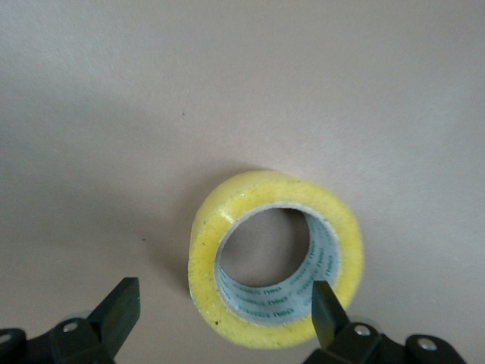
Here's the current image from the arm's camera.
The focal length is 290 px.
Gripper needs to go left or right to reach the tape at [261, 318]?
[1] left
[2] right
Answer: [2]
